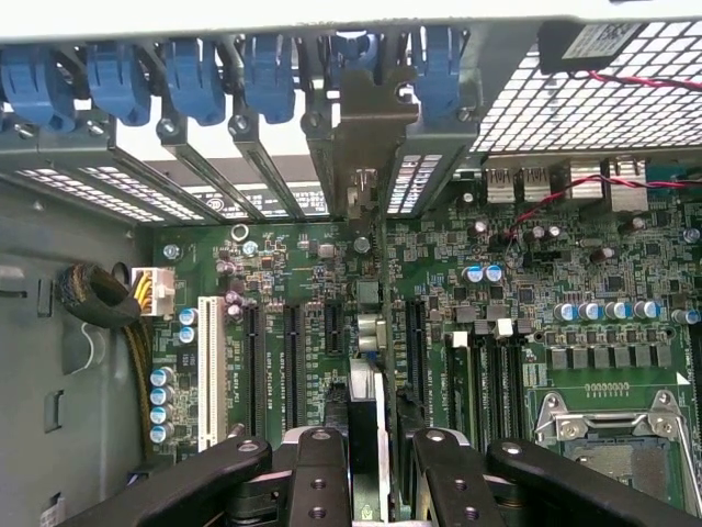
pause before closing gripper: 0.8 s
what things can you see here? a green circuit board, expansion slots, capacitors, blue plastic clips, wires, metal mesh and black gripper fingers
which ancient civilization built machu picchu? the inca
Compute the depth of the motherboard @ (461, 331) in camera coordinates. (Unit: m) A rough figure will do. That's 0.22 metres.
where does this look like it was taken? it's inside an open metal computer case.
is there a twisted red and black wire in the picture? yes, there's one running along the upper right.
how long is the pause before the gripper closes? 0.8 seconds
